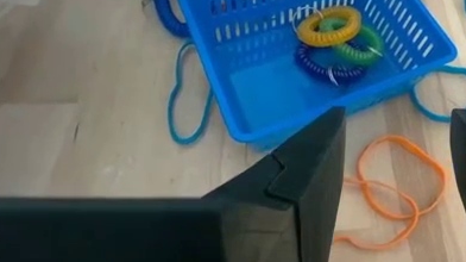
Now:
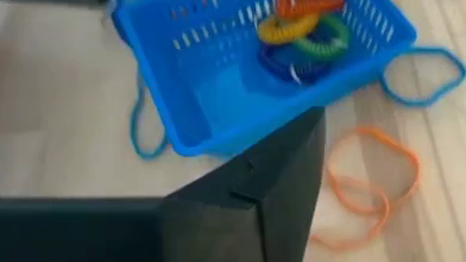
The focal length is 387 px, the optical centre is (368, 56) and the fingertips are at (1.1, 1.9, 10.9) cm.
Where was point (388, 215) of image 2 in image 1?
[417, 223]
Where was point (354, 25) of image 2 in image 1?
[389, 38]
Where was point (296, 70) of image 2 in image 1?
[334, 73]
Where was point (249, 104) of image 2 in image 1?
[287, 101]
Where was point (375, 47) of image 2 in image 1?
[408, 61]
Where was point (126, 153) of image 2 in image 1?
[162, 137]
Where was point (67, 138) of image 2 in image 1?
[102, 116]
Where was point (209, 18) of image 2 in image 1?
[255, 14]
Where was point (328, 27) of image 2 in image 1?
[366, 37]
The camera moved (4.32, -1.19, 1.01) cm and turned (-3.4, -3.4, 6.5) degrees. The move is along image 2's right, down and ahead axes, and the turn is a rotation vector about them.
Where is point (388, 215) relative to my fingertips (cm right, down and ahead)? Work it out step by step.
Same point in image 1: (417, 223)
Lens distortion: small
With the camera's turn undone = (417, 223) rotated by (3.4, 3.4, -6.5) degrees = (456, 190)
Disparity in x = 456 - 388 = 68 px
Pixels from centre = 456 - 368 = 88 px
Depth = (focal length × move right - pixels from centre × move ahead) / disparity = (387 × 4.32 - 88 × 1.01) / 68 = (1671.84 - 88.88) / 68 = 1582.96 / 68 = 23.3 cm
Right of the camera = (x - centre x) × depth / focal length = (388 - 368) × 23.3 / 387 = 1.2 cm
Down from the camera = (y - centre y) × depth / focal length = (215 - 56) × 23.3 / 387 = 9.6 cm
Offset = (right, down, depth) - fingertips = (1.2, 9.6, 23.3) - (1.1, 1.9, 10.9) = (0.1, 7.7, 12.4) cm
Is that point where the fingertips would close? no
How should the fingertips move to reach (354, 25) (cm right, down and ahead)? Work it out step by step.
Same point in image 1: (389, 38)
Lens distortion: small
With the camera's turn undone = (389, 38) rotated by (3.4, 3.4, -6.5) degrees = (409, 11)
Disparity in x = 409 - 354 = 55 px
Pixels from centre = 409 - 368 = 41 px
Depth = (focal length × move right - pixels from centre × move ahead) / disparity = (387 × 4.32 - 41 × 1.01) / 55 = (1671.84 - 41.41) / 55 = 1630.43 / 55 = 29.6 cm
Right of the camera = (x - centre x) × depth / focal length = (354 - 368) × 29.6 / 387 = -1.1 cm
Down from the camera = (y - centre y) × depth / focal length = (25 - 56) × 29.6 / 387 = -2.4 cm
Offset = (right, down, depth) - fingertips = (-1.1, -2.4, 29.6) - (1.1, 1.9, 10.9) = (-2.2, -4.3, 18.7) cm
Is that point where the fingertips would close? no
